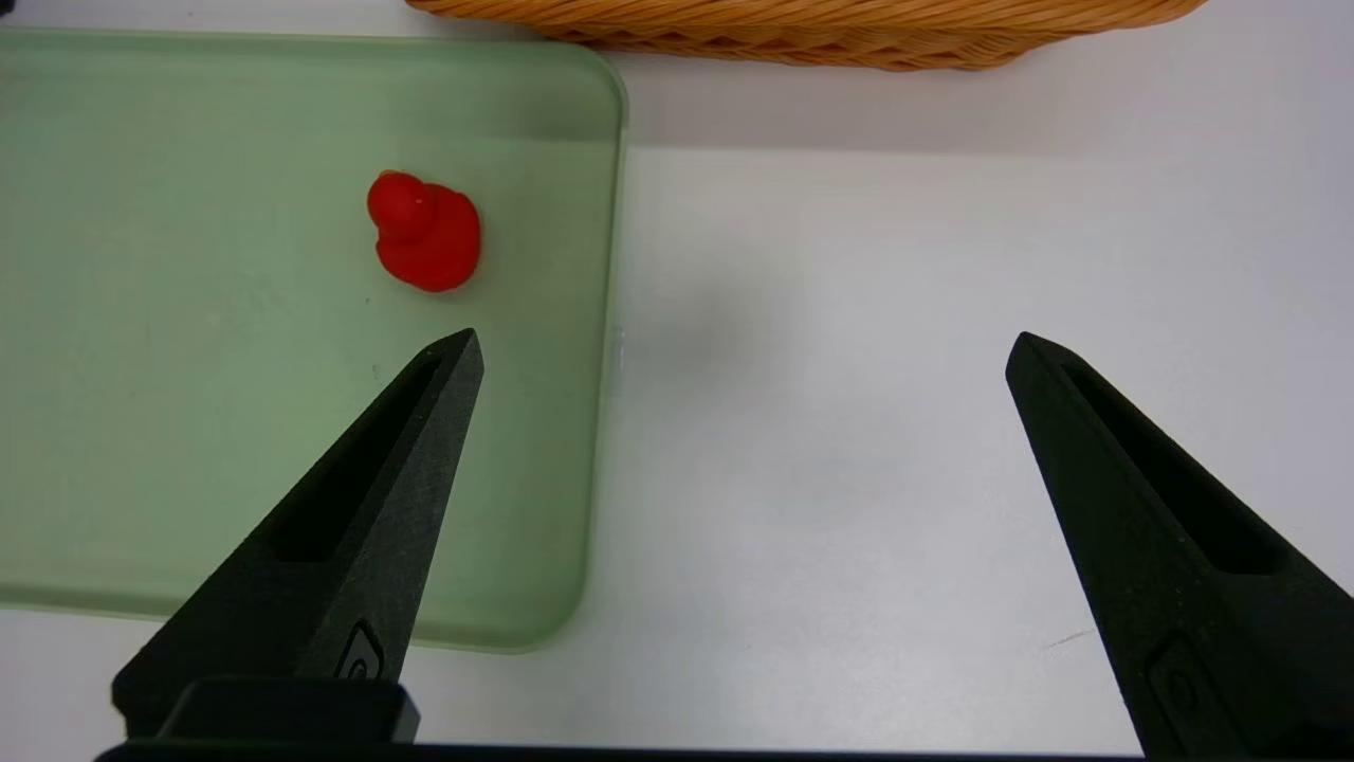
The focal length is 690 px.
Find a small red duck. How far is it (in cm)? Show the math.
Pixel: (426, 233)
Endpoints: (405, 282), (438, 184)
Size in pixels = √((438 - 405)² + (282 - 184)²) = 103 px
Physical size ≈ 4.4 cm
Depth = focal length × physical size / size in pixels = 690 × 4.4 / 103 = 29.5 cm
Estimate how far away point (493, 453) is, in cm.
30.4
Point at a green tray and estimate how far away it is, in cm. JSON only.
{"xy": [160, 423], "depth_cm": 31.3}
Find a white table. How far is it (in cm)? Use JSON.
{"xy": [846, 423], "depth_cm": 29.8}
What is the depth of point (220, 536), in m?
0.306
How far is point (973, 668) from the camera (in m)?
0.282
